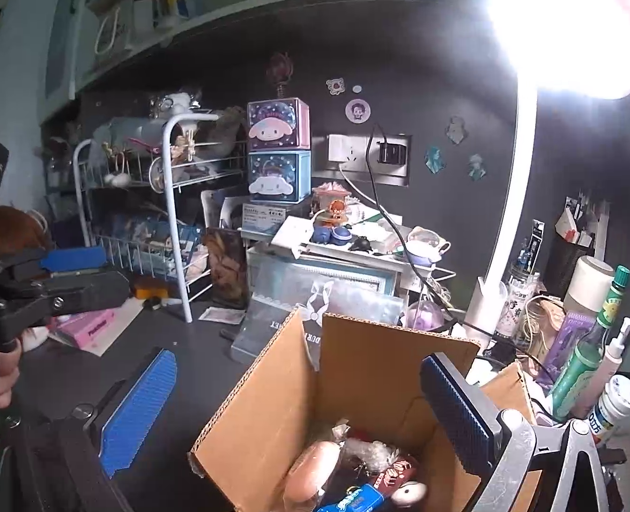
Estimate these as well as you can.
the pink pouch at 310,472 range from camera (centimeters): 18.9
distance from camera to the open cardboard box at 362,358 (centimeters): 23.5
the blue packet at 351,510 distance to camera (centimeters): 15.9
distant one of the red wrapper at 396,472, point 424,36: point 424,36
camera-to-point 293,207 distance (centimeters): 48.0
point 278,427 distance from viewpoint (centimeters): 19.8
point 269,299 depth value (centimeters): 44.2
